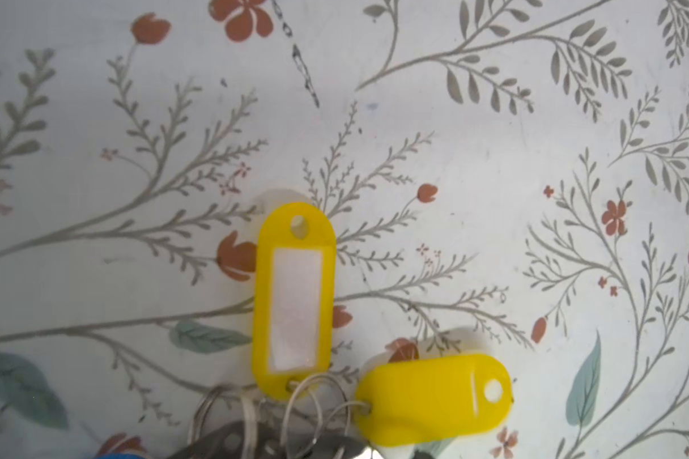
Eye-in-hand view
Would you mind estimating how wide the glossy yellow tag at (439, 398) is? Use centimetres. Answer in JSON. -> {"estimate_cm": 2.2}
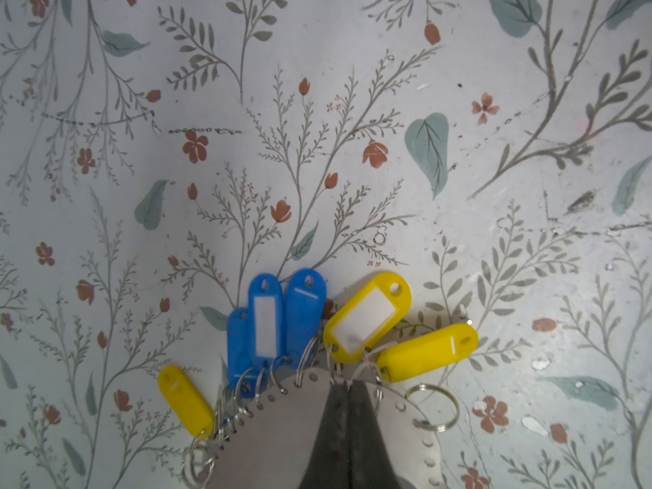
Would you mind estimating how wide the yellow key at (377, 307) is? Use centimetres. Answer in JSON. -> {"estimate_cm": 2.3}
